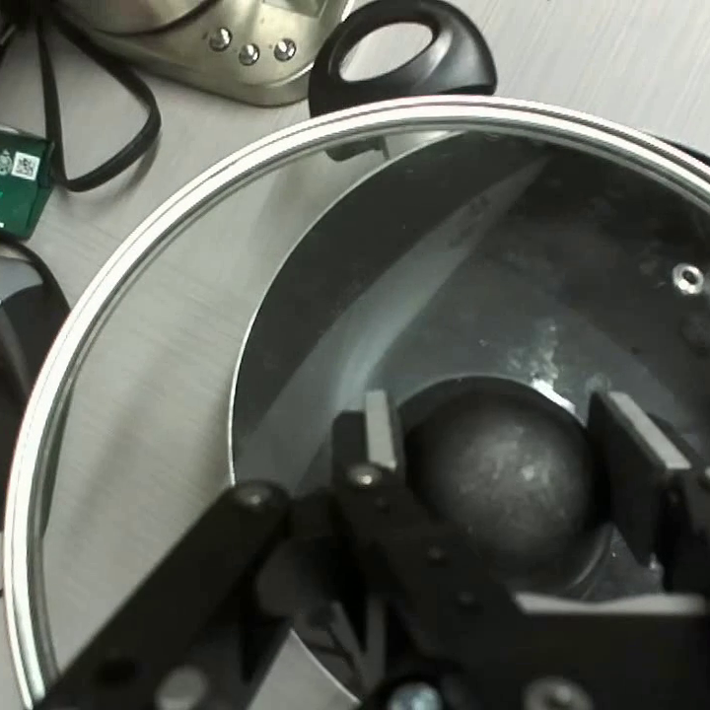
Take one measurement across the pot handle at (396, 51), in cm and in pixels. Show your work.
Real span: about 7.7 cm
Opposite edges: (314, 62), (485, 41)
Span in pixels = sqrt((485 - 314)^2 + (62 - 41)^2) = 172 px
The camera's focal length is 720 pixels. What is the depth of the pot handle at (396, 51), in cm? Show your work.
Distance = focal length * real span / span in pixels = 720 * 7.7 / 172 = 32.2 cm
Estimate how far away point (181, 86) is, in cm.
49.0
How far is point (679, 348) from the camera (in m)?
0.219
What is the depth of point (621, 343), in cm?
22.0
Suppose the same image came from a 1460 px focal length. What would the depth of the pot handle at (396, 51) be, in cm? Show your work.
Distance = focal length * real span / span in pixels = 1460 * 7.7 / 172 = 65.4 cm
